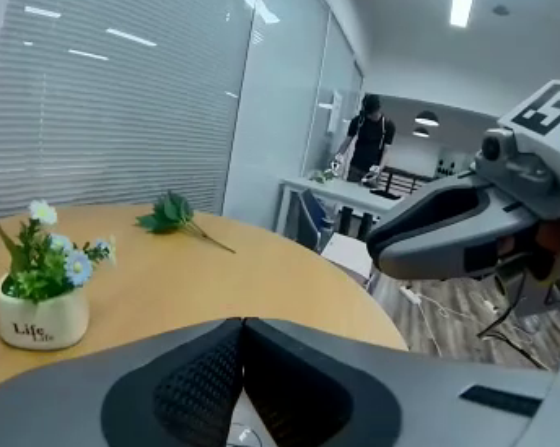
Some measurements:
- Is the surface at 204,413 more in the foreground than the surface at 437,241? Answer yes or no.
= Yes.
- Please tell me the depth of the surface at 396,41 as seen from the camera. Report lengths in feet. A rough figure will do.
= 11
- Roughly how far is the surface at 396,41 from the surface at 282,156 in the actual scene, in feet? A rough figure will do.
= 11
